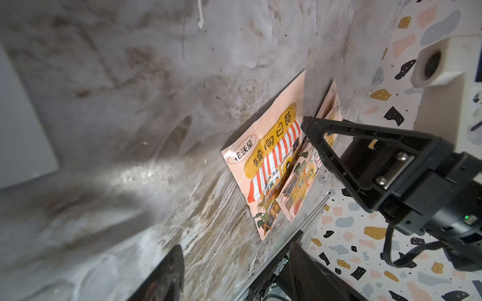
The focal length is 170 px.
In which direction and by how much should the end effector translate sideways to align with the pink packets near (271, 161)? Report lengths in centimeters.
3.5 centimeters right
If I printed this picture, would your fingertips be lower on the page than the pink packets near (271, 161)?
yes
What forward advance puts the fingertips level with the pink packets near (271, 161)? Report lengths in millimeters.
94 millimeters
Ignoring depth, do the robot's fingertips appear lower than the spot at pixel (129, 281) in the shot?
no
